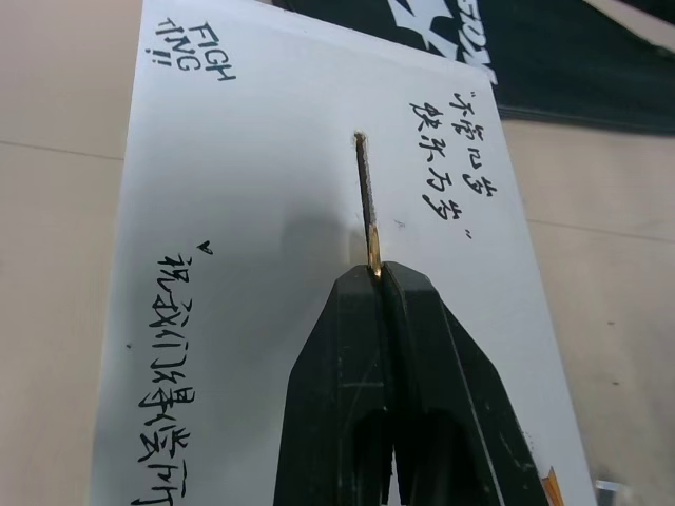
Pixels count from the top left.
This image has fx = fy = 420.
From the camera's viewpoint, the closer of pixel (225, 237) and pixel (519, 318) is pixel (225, 237).
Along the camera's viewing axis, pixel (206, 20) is 0.140 metres out.
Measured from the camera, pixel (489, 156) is 0.165 metres away.
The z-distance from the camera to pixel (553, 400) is 0.127 metres.
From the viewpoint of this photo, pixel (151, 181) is 0.112 metres away.
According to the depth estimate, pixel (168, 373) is 0.093 metres from the camera.
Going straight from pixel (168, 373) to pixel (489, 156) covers 0.137 metres.
